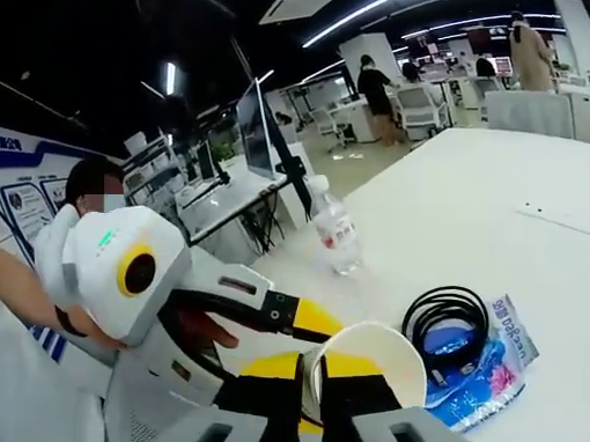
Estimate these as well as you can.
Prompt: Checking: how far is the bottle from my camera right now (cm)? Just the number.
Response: 36

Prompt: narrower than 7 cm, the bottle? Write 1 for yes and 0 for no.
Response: 1

